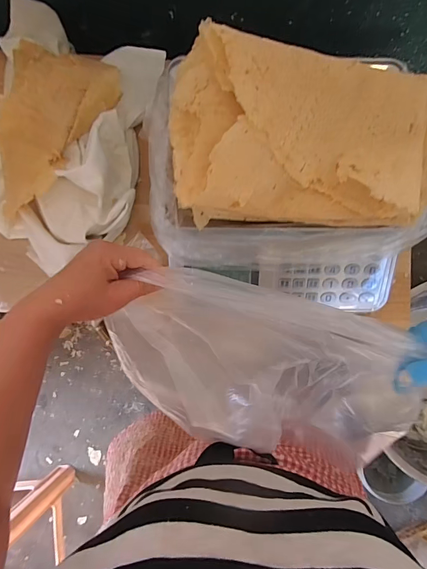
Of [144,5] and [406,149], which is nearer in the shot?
[406,149]

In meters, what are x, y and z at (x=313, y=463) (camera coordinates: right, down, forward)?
(0.139, 0.249, 0.464)

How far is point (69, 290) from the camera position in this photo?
31.3 centimetres

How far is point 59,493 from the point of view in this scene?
117.9cm

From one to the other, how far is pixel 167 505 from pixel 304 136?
1.268ft

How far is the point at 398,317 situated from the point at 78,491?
49.60 inches

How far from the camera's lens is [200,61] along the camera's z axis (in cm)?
39.0

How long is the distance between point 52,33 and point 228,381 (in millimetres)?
648

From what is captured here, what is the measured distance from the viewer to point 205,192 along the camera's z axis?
1.223ft

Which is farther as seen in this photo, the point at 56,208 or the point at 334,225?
the point at 56,208

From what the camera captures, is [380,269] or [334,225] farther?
[380,269]

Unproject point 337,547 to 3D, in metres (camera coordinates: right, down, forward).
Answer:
(0.088, 0.187, 0.233)

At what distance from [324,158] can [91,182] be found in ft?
1.033

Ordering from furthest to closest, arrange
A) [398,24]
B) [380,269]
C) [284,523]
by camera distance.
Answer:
1. [398,24]
2. [380,269]
3. [284,523]

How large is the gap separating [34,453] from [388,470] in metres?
1.257

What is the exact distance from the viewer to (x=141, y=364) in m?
0.362

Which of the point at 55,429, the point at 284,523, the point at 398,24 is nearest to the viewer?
the point at 284,523

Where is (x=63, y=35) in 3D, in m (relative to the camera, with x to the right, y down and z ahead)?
(-0.250, -0.417, 0.625)

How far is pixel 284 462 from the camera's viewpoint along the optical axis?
435 mm

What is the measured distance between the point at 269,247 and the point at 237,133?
136 mm

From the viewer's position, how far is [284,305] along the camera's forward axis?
13.66 inches

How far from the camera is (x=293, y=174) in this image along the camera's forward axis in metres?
0.398

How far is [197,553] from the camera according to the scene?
0.756 ft
